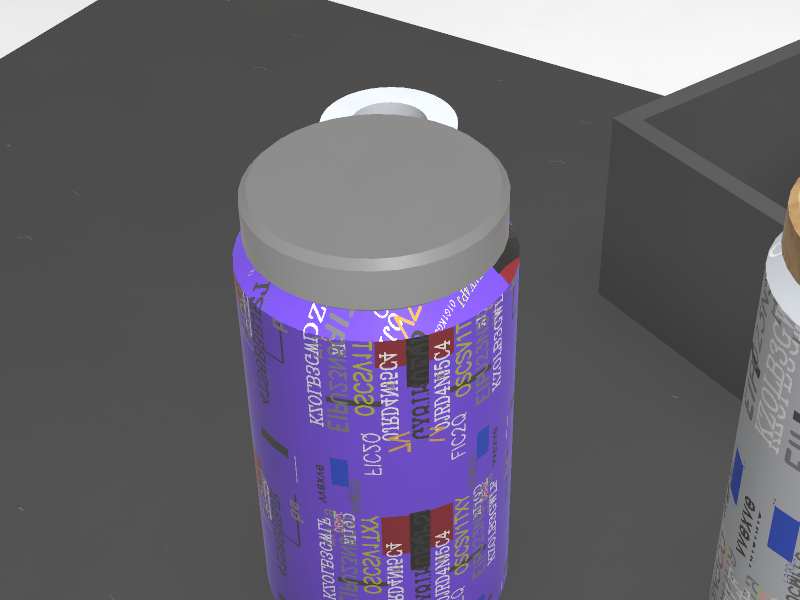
the spot at [284, 197] range from camera = 34.6 cm
real distance the spot at [115, 362] to the jar near [380, 359] = 20.1 cm
the spot at [115, 362] vs the jar near [380, 359] nearer camera = the jar near [380, 359]
the spot at [74, 20] or the spot at [702, 474] farther away = the spot at [74, 20]
